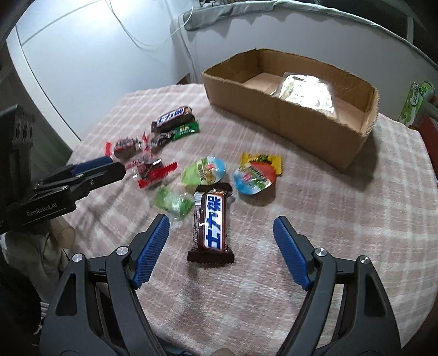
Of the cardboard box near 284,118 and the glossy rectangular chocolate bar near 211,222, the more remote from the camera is the cardboard box.
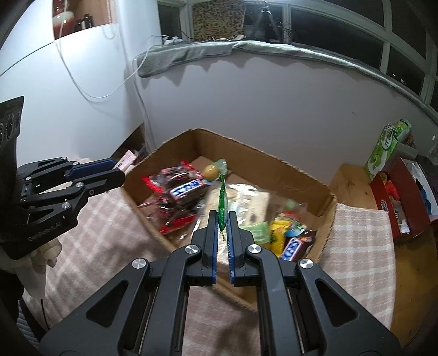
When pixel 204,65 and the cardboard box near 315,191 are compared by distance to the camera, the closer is the cardboard box near 315,191.
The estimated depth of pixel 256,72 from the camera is 48.4 cm.
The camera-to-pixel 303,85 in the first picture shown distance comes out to 20.9 cm.
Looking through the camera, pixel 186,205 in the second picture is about 21.7 cm away.
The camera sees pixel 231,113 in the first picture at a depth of 26.2 cm.
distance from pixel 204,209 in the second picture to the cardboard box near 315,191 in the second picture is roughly 15.0 cm
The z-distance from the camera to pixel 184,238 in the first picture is 16.0 cm.
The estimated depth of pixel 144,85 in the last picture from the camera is 60.4 cm.
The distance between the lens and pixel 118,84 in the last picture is 52.7 cm.
